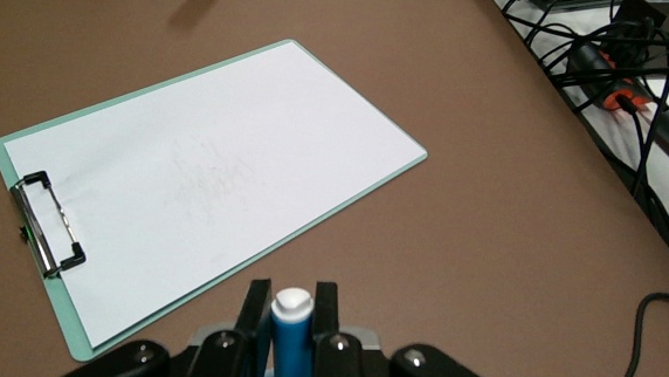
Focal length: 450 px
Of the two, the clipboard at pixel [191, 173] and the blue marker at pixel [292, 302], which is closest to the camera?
blue marker
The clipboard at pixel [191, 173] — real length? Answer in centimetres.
31.0
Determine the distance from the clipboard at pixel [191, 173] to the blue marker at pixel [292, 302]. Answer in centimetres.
25.3
